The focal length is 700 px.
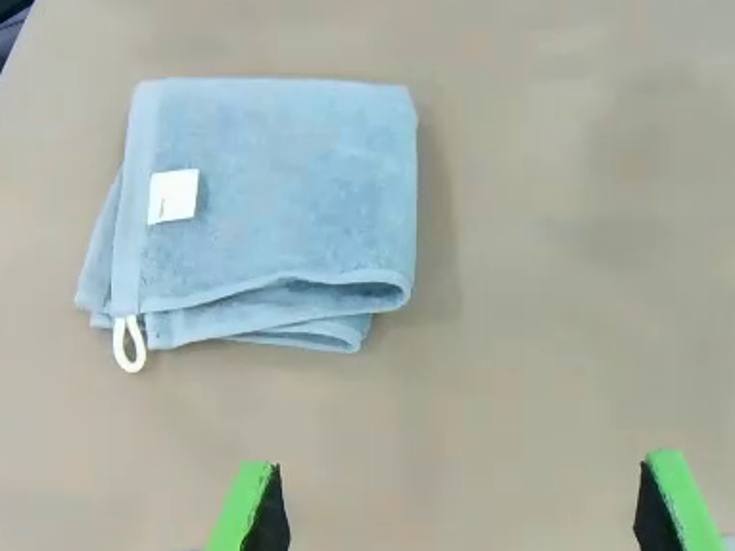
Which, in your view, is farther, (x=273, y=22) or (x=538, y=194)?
(x=273, y=22)

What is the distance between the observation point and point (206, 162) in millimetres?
427

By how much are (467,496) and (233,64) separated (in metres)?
0.326

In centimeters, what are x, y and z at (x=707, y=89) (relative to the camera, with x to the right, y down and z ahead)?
(25.4, -14.4, 47.2)

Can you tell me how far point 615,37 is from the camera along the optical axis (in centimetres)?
49.0

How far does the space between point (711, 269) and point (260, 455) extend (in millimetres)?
300

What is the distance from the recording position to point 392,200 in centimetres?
40.4

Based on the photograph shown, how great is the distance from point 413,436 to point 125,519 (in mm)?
165

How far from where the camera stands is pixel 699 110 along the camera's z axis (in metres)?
0.464

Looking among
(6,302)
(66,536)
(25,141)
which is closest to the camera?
(66,536)

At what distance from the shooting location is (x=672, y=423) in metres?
0.370

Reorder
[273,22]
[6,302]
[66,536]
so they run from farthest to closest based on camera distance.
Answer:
[273,22] > [6,302] > [66,536]

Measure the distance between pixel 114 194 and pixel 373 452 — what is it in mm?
230

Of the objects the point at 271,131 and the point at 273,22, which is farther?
the point at 273,22

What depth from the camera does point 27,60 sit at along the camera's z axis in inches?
18.94

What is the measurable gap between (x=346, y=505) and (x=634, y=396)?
17.5 centimetres

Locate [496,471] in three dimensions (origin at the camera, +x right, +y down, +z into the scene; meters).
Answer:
(0.068, 0.106, 0.361)

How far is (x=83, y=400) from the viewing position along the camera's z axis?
1.234ft

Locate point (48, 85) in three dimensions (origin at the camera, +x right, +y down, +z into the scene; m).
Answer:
(-0.240, -0.140, 0.470)

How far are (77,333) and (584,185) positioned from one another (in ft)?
1.084

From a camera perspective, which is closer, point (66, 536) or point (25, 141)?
point (66, 536)

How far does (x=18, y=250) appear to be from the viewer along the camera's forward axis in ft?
1.362

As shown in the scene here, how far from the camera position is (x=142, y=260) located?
1.333 ft
